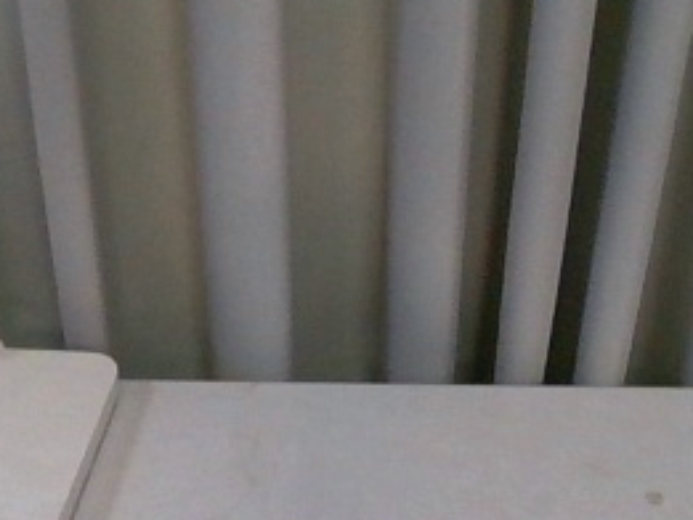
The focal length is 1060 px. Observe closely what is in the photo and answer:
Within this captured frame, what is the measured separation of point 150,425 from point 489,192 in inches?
8.98

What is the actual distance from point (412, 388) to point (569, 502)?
0.399 ft

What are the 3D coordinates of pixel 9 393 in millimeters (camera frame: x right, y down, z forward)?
(-179, 71, 549)

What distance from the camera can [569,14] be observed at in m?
0.530

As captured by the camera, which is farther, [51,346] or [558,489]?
[51,346]

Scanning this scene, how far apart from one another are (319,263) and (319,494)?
158 millimetres

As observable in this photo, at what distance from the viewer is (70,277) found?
60.0 cm

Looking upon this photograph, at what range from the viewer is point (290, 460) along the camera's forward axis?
536mm

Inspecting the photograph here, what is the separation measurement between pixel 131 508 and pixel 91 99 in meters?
0.220

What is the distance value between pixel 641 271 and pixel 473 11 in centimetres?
17.6

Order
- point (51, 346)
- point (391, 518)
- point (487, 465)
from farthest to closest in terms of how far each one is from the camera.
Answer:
point (51, 346) → point (487, 465) → point (391, 518)

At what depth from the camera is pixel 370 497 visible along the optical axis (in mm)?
511

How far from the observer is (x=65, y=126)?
55.3 cm

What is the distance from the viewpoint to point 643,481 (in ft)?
1.728

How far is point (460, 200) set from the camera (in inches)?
23.02

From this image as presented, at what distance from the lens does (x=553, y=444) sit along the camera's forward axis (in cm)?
55.2

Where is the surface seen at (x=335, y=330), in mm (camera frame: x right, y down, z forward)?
(-7, 43, 643)

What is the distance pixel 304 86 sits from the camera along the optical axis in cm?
56.9

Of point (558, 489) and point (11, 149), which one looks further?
point (11, 149)

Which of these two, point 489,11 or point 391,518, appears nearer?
point 391,518

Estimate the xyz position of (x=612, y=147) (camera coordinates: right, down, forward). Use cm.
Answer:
(14.1, -6.0, 57.7)

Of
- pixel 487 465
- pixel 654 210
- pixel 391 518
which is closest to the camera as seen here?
pixel 391 518

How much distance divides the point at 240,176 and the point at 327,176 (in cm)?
5.3
